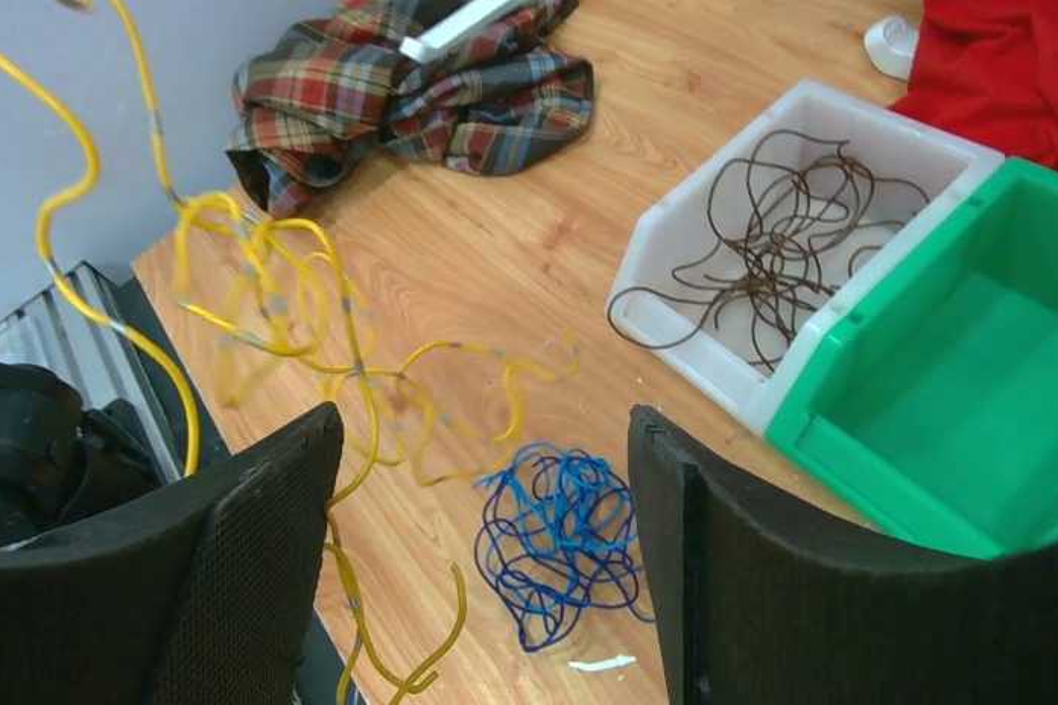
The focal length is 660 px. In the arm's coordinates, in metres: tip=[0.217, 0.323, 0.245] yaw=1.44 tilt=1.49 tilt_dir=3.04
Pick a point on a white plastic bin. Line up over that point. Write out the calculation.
White plastic bin: at (909, 151)
Going straight down, the gripper lands at: (623, 629)
Offset right in the picture ≈ 0.189 m
Offset up in the picture ≈ 0.220 m
Picture right, in the arm's axes = (cos(yaw), sin(yaw)) = (cos(1.44), sin(1.44)) = (0.130, 0.991)
Picture up, in the arm's axes = (-sin(yaw), cos(yaw)) = (-0.991, 0.130)
Move = offset right × picture right + offset up × picture up = 0.189 × (0.130, 0.991) + 0.220 × (-0.991, 0.130) = (-0.193, 0.216) m
New position = tip + move = (0.217, 0.323) + (-0.193, 0.216) = (0.024, 0.539) m
Distance to move = √((-0.193)² + 0.216²) = 0.290 m
Lined up already (within 0.02 m)? 0.290 ≥ 0.02, so no
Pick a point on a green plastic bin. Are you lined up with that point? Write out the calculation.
Green plastic bin: at (972, 409)
Going straight down, the gripper lands at: (623, 629)
Offset right in the picture ≈ 0.192 m
Offset up in the picture ≈ 0.096 m
Picture right, in the arm's axes = (cos(yaw), sin(yaw)) = (cos(1.44), sin(1.44)) = (0.130, 0.991)
Picture up, in the arm's axes = (-sin(yaw), cos(yaw)) = (-0.991, 0.130)
Move = offset right × picture right + offset up × picture up = 0.192 × (0.130, 0.991) + 0.096 × (-0.991, 0.130) = (-0.070, 0.203) m
New position = tip + move = (0.217, 0.323) + (-0.070, 0.203) = (0.147, 0.526) m
Distance to move = √((-0.070)² + 0.203²) = 0.215 m
Lined up (within 0.02 m)? 0.215 ≥ 0.02, so no
